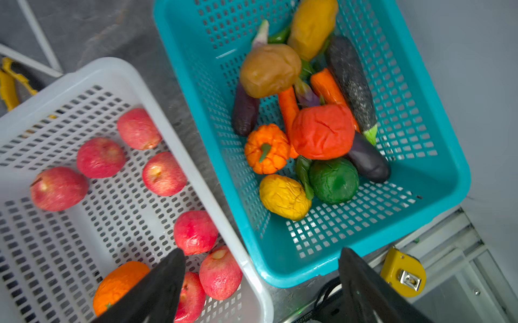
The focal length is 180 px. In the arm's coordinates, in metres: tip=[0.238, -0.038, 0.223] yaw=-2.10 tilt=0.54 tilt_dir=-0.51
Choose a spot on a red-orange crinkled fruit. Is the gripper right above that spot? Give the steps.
Red-orange crinkled fruit: pixel (323, 131)
Spot straight below the gripper: (260, 202)
Offset right in the picture ≈ 0.070 m
Offset up in the picture ≈ 0.084 m
Picture right, in the arm's axes = (cos(yaw), sin(yaw)) = (cos(-2.10), sin(-2.10)) = (-0.505, -0.863)
Picture up, in the arm's axes = (-sin(yaw), cos(yaw)) = (0.863, -0.505)
Move = offset right · picture right + offset up · picture up = 0.070 · (-0.505, -0.863) + 0.084 · (0.863, -0.505) = (0.037, -0.103) m
Target = tip + move = (0.238, -0.038) + (0.037, -0.103) = (0.275, -0.141) m
Length of the move = √(0.037² + (-0.103)²) = 0.109 m
Lined up (within 0.02 m)? 0.109 ≥ 0.02, so no
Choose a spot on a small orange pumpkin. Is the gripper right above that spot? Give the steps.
Small orange pumpkin: pixel (266, 148)
Spot straight below the gripper: (260, 202)
Offset right in the picture ≈ 0.007 m
Offset up in the picture ≈ 0.070 m
Picture right, in the arm's axes = (cos(yaw), sin(yaw)) = (cos(-2.10), sin(-2.10)) = (-0.505, -0.863)
Picture up, in the arm's axes = (-sin(yaw), cos(yaw)) = (0.863, -0.505)
Move = offset right · picture right + offset up · picture up = 0.007 · (-0.505, -0.863) + 0.070 · (0.863, -0.505) = (0.057, -0.041) m
Target = tip + move = (0.238, -0.038) + (0.057, -0.041) = (0.295, -0.079) m
Length of the move = √(0.057² + (-0.041)²) = 0.070 m
Lined up (within 0.02 m)? 0.070 ≥ 0.02, so no
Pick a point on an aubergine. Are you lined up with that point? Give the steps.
Aubergine: pixel (367, 160)
Spot straight below the gripper: (260, 202)
Offset right in the picture ≈ 0.152 m
Offset up in the picture ≈ 0.055 m
Picture right, in the arm's axes = (cos(yaw), sin(yaw)) = (cos(-2.10), sin(-2.10)) = (-0.505, -0.863)
Picture up, in the arm's axes = (-sin(yaw), cos(yaw)) = (0.863, -0.505)
Move = offset right · picture right + offset up · picture up = 0.152 · (-0.505, -0.863) + 0.055 · (0.863, -0.505) = (-0.029, -0.159) m
Target = tip + move = (0.238, -0.038) + (-0.029, -0.159) = (0.209, -0.197) m
Length of the move = √((-0.029)² + (-0.159)²) = 0.162 m
Lined up (within 0.02 m)? 0.162 ≥ 0.02, so no
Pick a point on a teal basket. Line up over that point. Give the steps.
Teal basket: pixel (437, 117)
Spot straight below the gripper: (260, 202)
Offset right in the picture ≈ 0.205 m
Offset up in the picture ≈ 0.099 m
Picture right, in the arm's axes = (cos(yaw), sin(yaw)) = (cos(-2.10), sin(-2.10)) = (-0.505, -0.863)
Picture up, in the arm's axes = (-sin(yaw), cos(yaw)) = (0.863, -0.505)
Move = offset right · picture right + offset up · picture up = 0.205 · (-0.505, -0.863) + 0.099 · (0.863, -0.505) = (-0.018, -0.227) m
Target = tip + move = (0.238, -0.038) + (-0.018, -0.227) = (0.220, -0.265) m
Length of the move = √((-0.018)² + (-0.227)²) = 0.228 m
Lined up before the move (within 0.02 m)? 0.228 ≥ 0.02, so no
